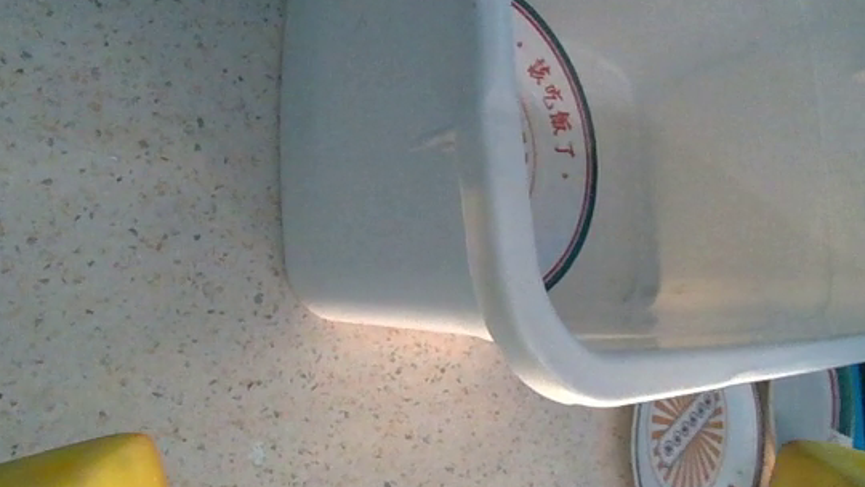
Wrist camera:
- How big is the gap between the gripper tips and the plastic bin at [720, 4]? Use cm. A rough figure will do. Answer in JSON.
- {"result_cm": 37}
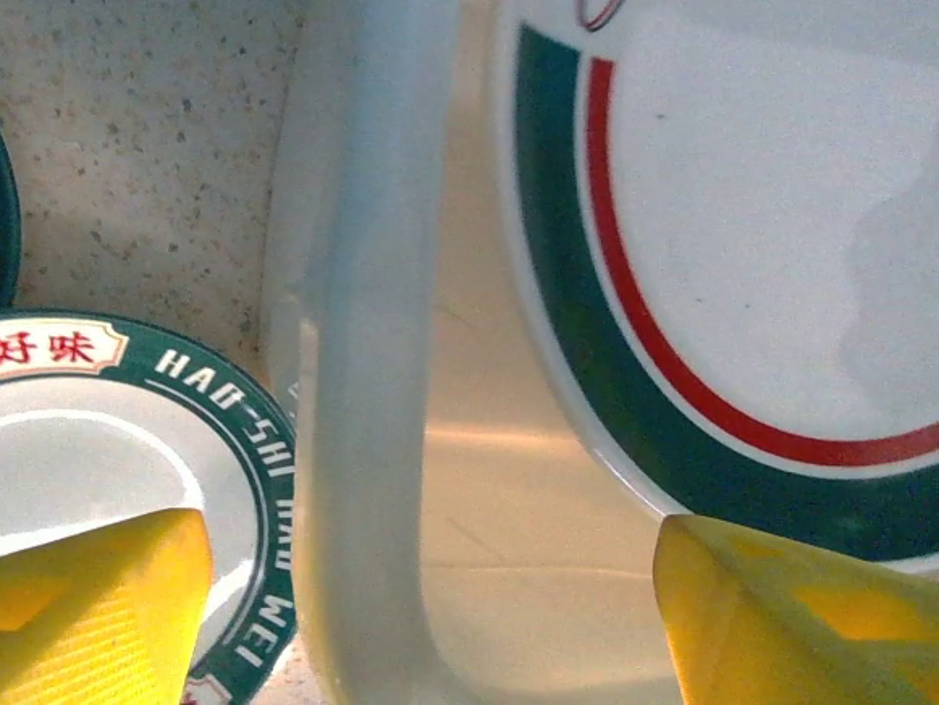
- How big is the gap between the gripper tips and the plate at [57, 426]? Use cm. A rough figure will do. Answer in JSON.
- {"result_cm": 17}
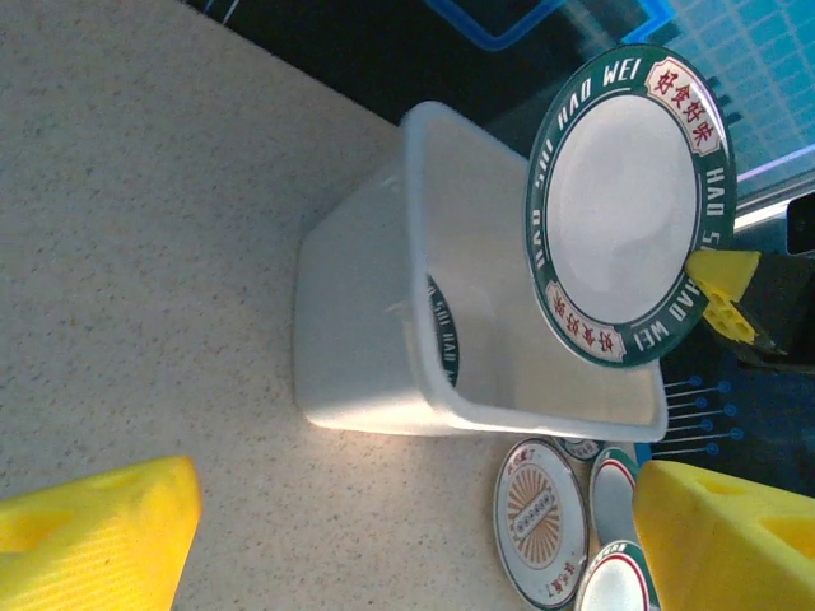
- How big is the gap between the gripper tips and the plastic bin at [439, 215]? Use cm. A rough figure will do. Answer in JSON.
- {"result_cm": 40}
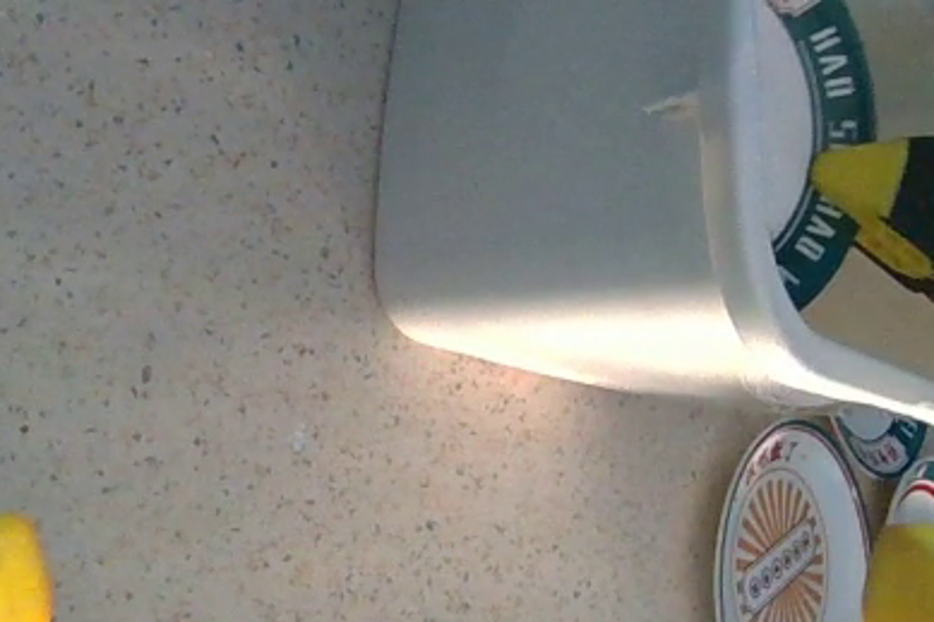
- How big is the gap between the gripper tips and the plastic bin at [591, 116]? Use cm. A rough figure will do. Answer in JSON.
- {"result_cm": 21}
